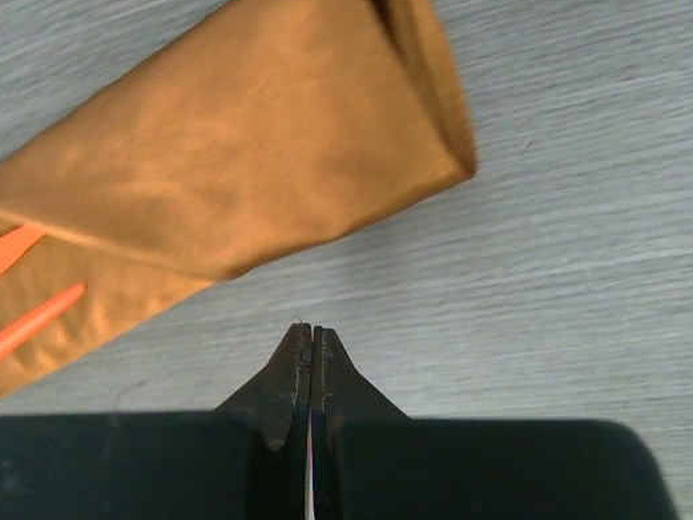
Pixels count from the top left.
The depth of the surface at 303,415 is 83 millimetres.
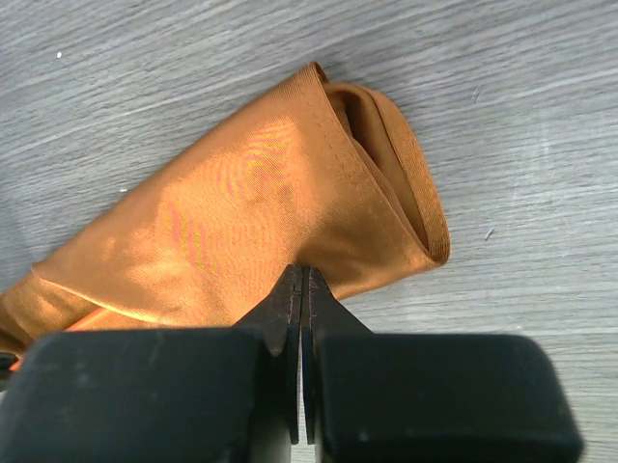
The depth of the surface at 419,315 is 159 millimetres.
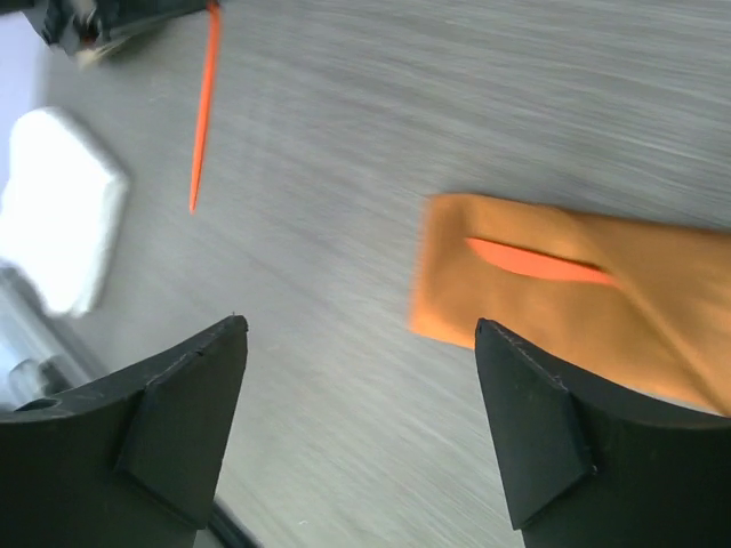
The depth of the surface at 600,156 is 227 millimetres.
